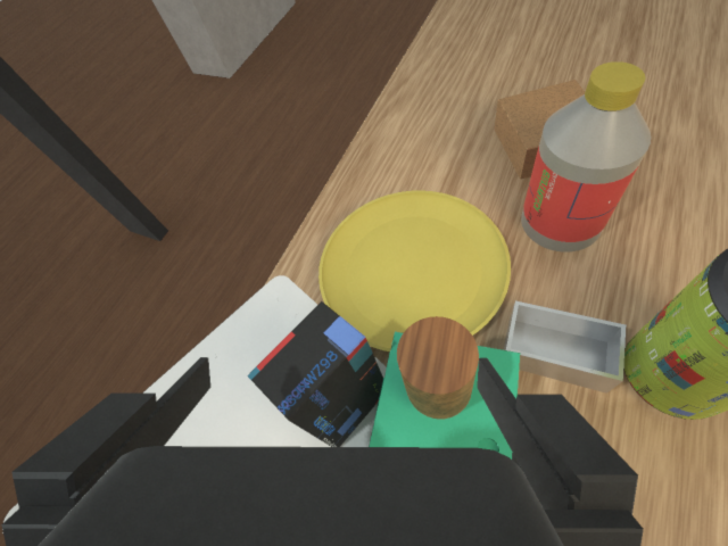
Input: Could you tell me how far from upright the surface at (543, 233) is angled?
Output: 0°
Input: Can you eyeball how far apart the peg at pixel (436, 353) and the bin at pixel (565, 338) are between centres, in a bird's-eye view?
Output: 10 centimetres
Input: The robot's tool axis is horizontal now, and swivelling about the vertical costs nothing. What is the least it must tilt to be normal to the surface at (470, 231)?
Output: 70°
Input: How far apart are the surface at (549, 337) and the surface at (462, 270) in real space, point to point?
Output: 9 centimetres
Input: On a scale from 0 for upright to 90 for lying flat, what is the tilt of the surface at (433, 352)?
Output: 90°
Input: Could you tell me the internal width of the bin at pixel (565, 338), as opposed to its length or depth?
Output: 4 centimetres
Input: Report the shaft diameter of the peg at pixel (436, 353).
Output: 4 centimetres
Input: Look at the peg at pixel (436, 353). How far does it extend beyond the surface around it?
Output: 6 centimetres
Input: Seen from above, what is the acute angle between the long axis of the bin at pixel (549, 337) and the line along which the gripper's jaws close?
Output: 19°
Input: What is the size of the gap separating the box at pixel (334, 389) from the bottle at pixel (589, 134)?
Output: 18 centimetres
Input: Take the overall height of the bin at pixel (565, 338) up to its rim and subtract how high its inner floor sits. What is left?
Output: 3 centimetres
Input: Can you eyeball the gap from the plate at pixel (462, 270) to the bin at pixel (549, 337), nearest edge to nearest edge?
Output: 1 centimetre
